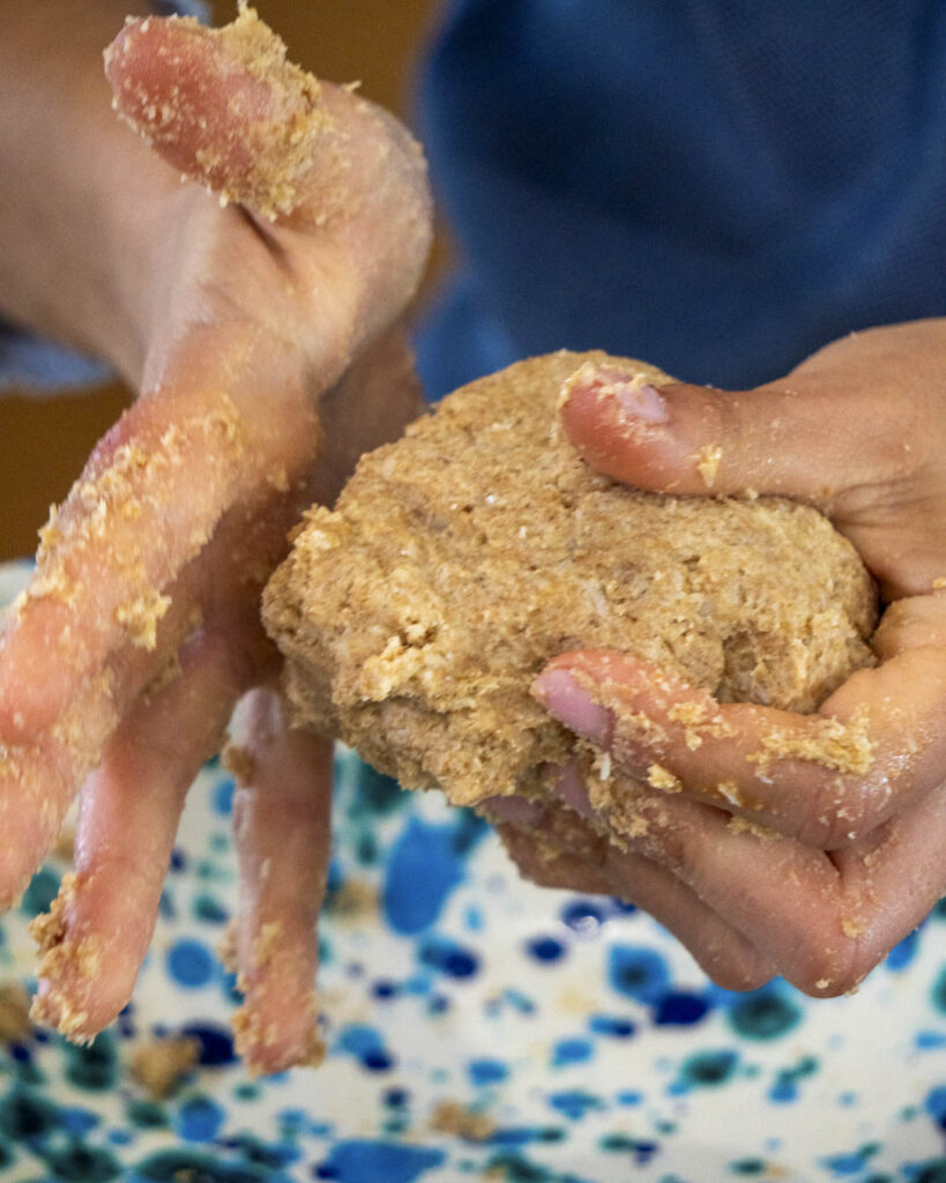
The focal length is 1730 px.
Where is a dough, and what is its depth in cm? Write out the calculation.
Position in the image: (543, 588)
Endpoints: (263, 607), (864, 574)
Size in pixels = √((864 − 263)² + (607 − 574)²) = 602 px
True size ≈ 10.5 cm
Distance from the camera = focal length × true size ÷ size in pixels = 1730 × 10.5 ÷ 602 = 30.2 cm
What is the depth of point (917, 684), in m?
0.287
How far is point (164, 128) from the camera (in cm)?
29.8
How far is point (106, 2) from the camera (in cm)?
39.2
